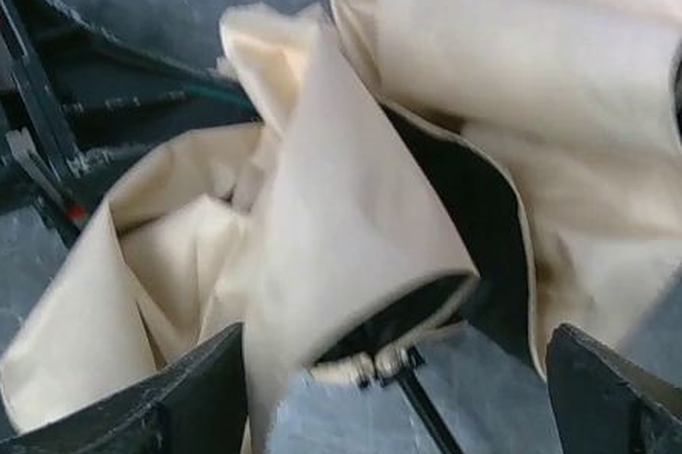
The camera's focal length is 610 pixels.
<question>Would turning the camera left reduce the error in centring the fabric @ (562, 48)?
A: yes
B: no</question>
<answer>B</answer>
<question>If the fabric @ (562, 48) were slid straight up to the top edge of the photo, would it still be in the left half?
A: yes
B: no</question>
<answer>B</answer>
